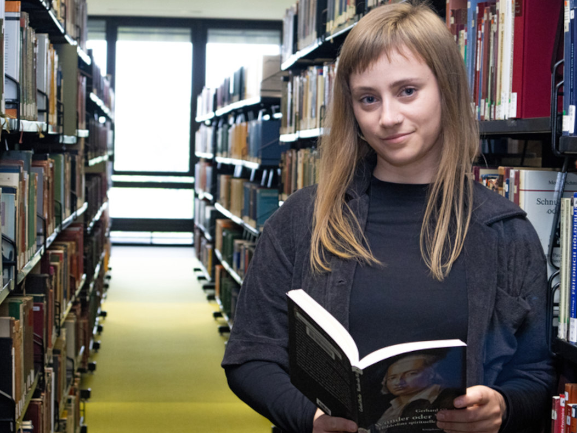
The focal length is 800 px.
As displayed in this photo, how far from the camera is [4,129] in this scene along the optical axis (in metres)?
2.31

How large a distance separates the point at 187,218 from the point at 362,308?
1037cm

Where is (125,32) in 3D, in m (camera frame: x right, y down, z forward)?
(-2.26, -2.54, 11.08)

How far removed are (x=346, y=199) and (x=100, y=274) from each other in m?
5.65

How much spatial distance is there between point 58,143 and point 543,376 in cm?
358

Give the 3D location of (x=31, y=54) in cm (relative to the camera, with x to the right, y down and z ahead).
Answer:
(-87, -55, 272)

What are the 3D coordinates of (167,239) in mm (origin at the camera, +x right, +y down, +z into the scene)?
(-1761, 336, 11652)

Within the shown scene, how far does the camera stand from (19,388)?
2.34 meters

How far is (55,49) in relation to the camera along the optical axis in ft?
12.7

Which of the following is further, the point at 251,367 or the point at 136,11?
the point at 136,11

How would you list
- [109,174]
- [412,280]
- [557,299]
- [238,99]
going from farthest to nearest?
[109,174]
[238,99]
[557,299]
[412,280]

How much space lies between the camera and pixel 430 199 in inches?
53.0

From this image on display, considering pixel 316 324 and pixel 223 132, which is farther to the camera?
pixel 223 132

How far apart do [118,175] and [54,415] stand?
839cm

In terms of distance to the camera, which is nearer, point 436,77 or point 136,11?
point 436,77

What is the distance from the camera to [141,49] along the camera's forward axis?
11.2 meters

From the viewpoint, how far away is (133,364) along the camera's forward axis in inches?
211

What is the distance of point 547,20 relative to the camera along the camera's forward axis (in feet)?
5.59

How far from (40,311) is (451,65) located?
1908mm

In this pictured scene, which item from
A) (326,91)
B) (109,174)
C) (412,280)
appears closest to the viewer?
(412,280)

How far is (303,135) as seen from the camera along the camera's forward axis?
412 cm

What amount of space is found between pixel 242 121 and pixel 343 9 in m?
4.20

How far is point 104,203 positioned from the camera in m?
7.93
